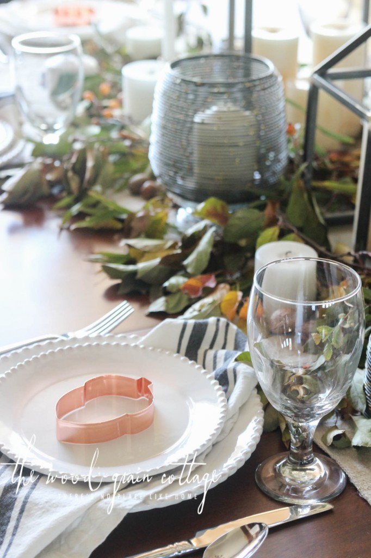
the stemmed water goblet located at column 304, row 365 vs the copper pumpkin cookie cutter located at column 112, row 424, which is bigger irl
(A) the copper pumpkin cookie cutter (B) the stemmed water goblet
(B)
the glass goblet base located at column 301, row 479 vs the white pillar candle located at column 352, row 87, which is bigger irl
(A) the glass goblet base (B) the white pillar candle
(B)
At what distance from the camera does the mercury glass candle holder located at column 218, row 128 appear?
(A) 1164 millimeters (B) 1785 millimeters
(A)
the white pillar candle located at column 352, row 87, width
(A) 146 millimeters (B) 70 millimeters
(B)
